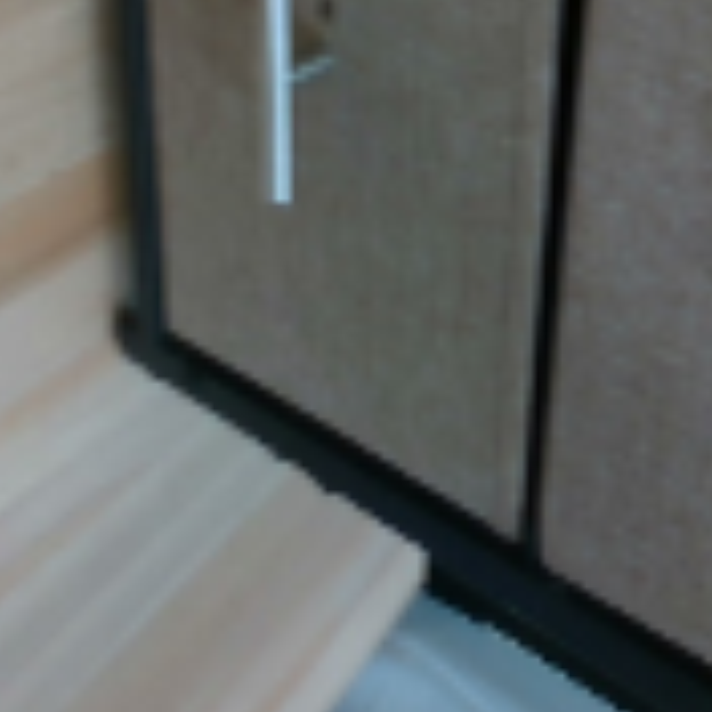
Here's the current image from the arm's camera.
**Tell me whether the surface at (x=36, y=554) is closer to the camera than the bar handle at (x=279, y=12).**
No

